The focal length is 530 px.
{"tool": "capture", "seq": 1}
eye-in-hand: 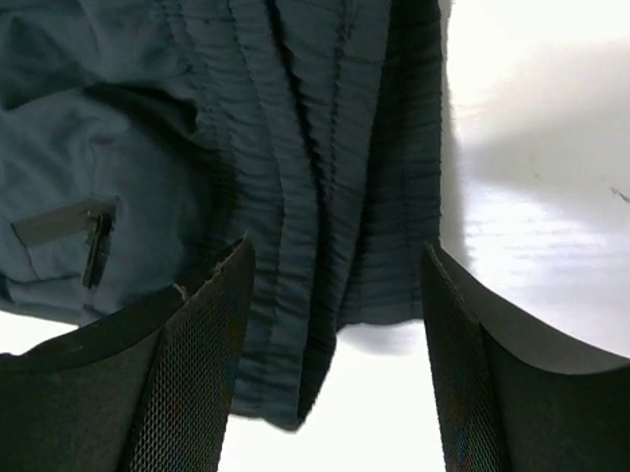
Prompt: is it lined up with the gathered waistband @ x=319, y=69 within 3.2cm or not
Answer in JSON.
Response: {"result": true}

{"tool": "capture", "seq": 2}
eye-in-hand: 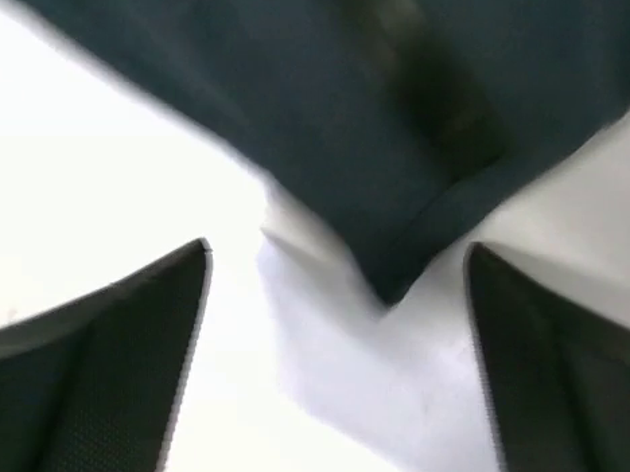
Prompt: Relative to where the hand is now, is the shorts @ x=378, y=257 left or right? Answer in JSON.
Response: {"result": "right"}

